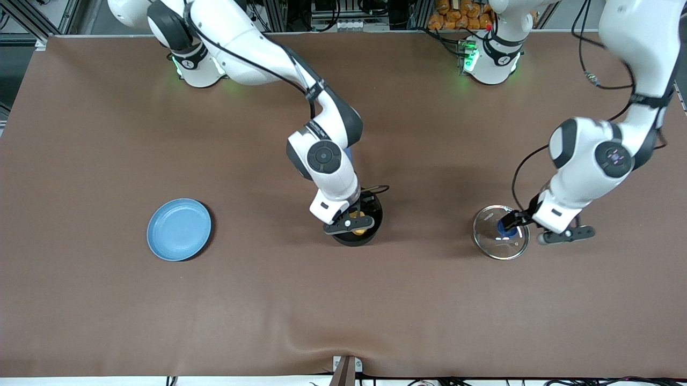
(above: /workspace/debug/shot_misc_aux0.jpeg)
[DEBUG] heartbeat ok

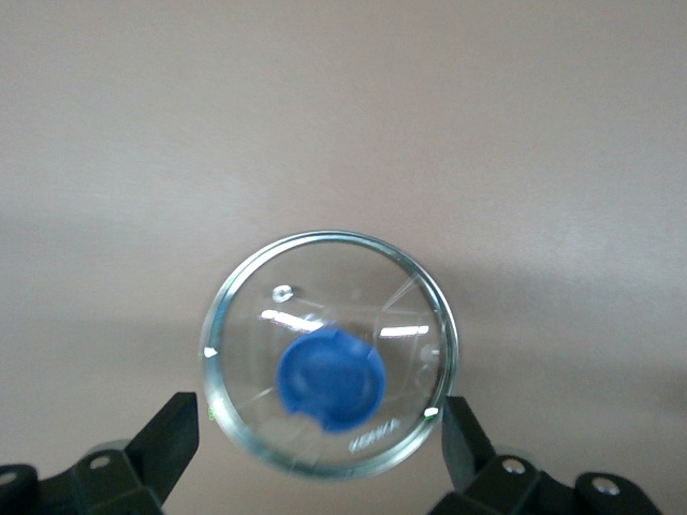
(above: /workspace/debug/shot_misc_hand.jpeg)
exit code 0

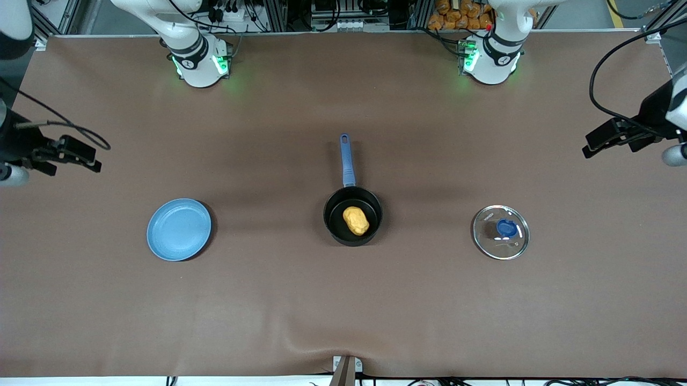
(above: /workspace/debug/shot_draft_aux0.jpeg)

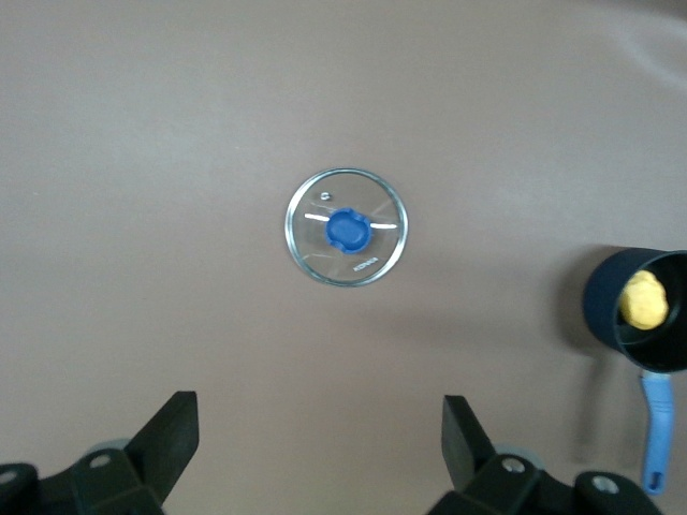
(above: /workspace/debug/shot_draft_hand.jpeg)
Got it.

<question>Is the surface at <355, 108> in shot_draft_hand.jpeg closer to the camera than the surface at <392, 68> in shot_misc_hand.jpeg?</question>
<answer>no</answer>
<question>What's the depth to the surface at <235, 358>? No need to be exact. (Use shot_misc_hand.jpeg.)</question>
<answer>27 cm</answer>
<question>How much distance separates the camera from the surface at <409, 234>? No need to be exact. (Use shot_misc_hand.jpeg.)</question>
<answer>28 cm</answer>
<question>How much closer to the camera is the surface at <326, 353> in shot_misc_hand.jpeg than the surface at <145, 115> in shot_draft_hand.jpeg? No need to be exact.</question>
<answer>35 cm</answer>
